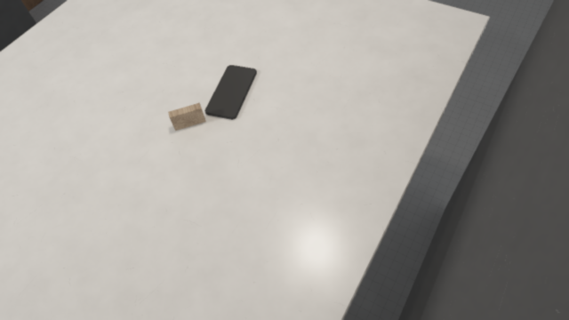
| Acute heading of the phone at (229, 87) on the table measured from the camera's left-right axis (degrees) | 73 |
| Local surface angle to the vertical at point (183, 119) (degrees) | 0 |
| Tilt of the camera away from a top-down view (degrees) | 34 |
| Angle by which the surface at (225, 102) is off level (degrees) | 0 |
